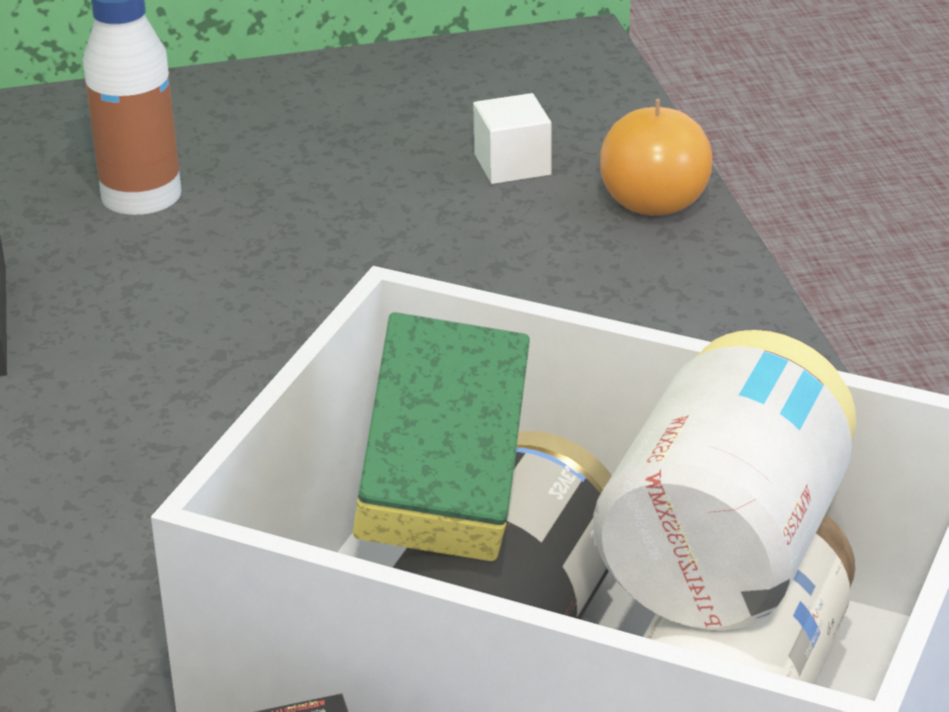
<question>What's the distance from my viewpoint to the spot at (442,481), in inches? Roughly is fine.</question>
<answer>Approx. 35 in</answer>
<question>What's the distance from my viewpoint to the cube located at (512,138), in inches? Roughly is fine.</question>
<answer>Approx. 52 in</answer>
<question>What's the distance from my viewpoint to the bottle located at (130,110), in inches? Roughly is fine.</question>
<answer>Approx. 50 in</answer>
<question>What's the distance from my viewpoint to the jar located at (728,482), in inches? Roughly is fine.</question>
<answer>Approx. 33 in</answer>
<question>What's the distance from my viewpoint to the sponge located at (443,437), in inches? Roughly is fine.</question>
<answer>Approx. 36 in</answer>
